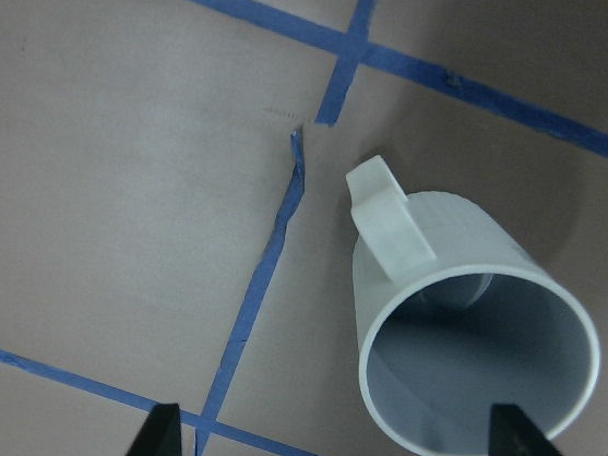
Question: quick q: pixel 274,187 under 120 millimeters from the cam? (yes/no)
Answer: no

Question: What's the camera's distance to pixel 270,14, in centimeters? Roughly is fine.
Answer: It's about 23 centimeters away.

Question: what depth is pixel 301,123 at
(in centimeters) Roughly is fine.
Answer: I'd estimate 25 centimeters.

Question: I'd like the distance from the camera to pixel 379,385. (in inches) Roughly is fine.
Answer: 8 inches, roughly.

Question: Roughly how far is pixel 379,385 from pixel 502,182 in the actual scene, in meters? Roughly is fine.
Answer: The distance is about 0.12 meters.

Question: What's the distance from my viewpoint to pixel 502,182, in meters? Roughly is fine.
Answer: 0.25 meters.

